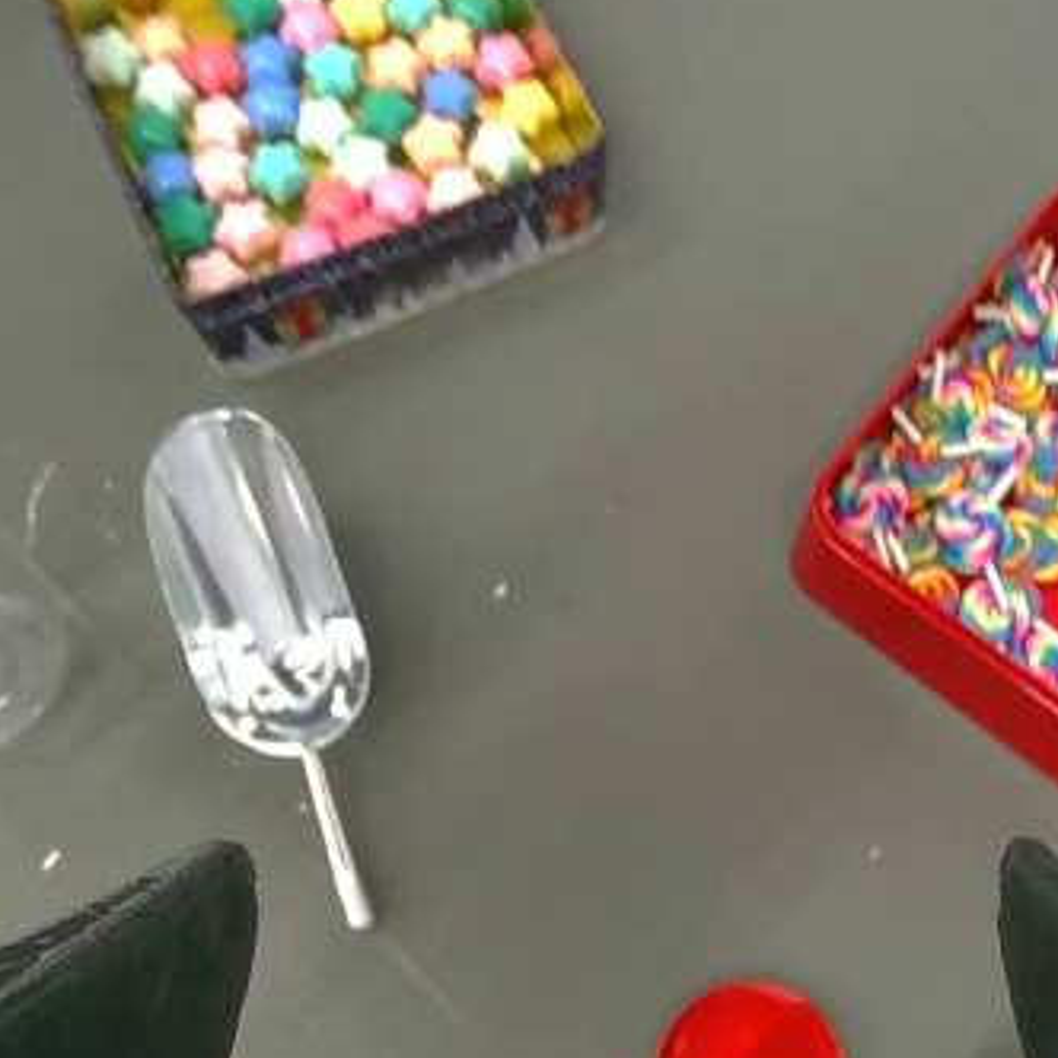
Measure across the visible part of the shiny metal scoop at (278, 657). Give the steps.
Actual size ≈ 18.1 cm
Edges: (192, 415), (372, 920)
Apparent size = √((372 - 192)² + (920 - 415)²) = 536 px
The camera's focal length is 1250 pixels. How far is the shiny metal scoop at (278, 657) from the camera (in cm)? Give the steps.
Depth = focal length × actual size / apparent size = 1250 × 18.1 / 536 = 42.2 cm
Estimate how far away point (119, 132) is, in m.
0.50
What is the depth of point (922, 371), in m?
0.47
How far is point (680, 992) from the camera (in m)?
0.44
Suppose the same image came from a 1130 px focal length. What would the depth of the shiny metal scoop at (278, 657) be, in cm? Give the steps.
Depth = focal length × actual size / apparent size = 1130 × 18.1 / 536 = 38.2 cm
